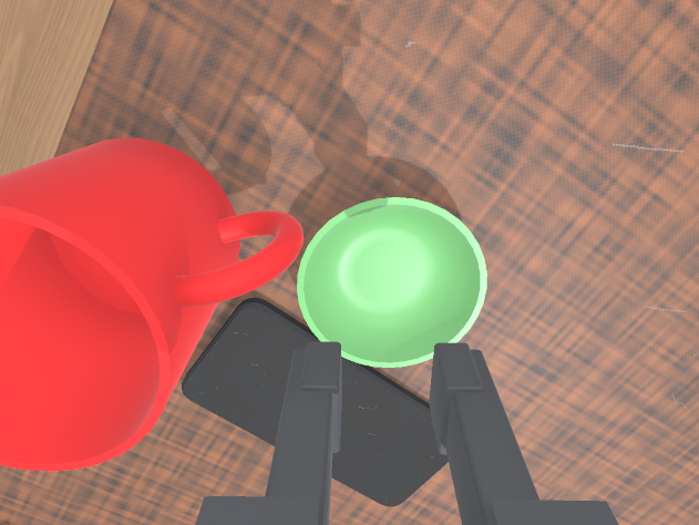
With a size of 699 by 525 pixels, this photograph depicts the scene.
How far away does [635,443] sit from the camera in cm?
27.5

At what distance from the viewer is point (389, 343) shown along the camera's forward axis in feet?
0.760

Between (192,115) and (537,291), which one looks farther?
(537,291)

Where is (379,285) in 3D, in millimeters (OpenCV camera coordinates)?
(14, 11, 228)

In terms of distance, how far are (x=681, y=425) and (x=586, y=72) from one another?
0.209 m

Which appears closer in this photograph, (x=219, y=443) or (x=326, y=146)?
(x=326, y=146)

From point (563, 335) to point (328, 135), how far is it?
15.7cm

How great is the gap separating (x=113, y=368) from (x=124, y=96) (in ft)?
0.370

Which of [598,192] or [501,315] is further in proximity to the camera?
[501,315]

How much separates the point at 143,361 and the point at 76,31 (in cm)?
100.3

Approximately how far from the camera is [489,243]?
0.224m

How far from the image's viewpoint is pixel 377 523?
0.986 ft

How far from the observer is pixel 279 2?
0.601ft

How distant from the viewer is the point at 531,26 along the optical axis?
0.187m

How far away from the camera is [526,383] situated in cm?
25.7

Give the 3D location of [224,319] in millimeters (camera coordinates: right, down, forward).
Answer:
(-64, 29, 240)

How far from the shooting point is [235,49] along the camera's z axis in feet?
0.623
